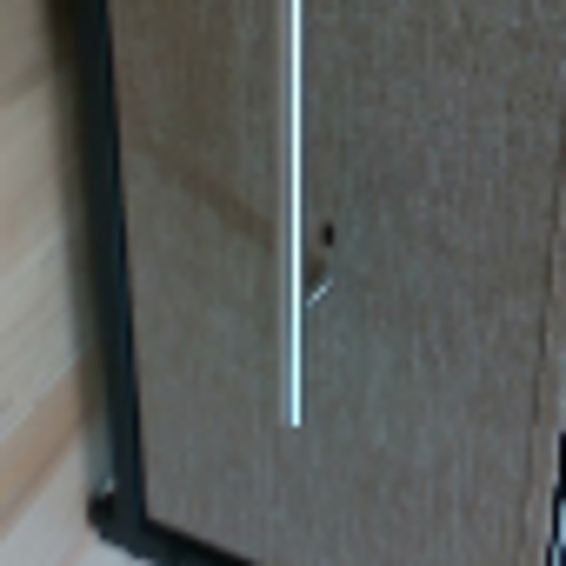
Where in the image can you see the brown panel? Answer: (449, 249)
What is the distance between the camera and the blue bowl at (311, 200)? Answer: The camera can't see the blue bowl from here.
